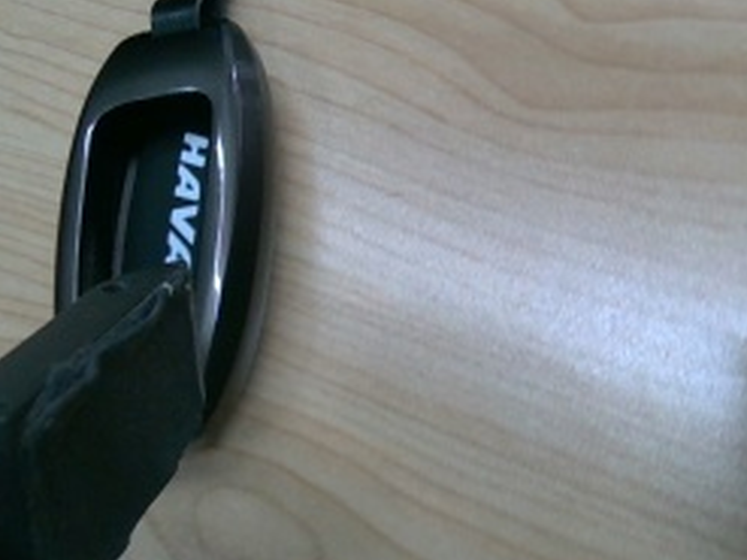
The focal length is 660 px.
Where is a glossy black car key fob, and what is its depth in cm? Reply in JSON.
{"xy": [164, 201], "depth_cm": 13.0}
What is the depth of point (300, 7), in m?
0.16
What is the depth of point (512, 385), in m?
0.12
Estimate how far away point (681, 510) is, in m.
0.10
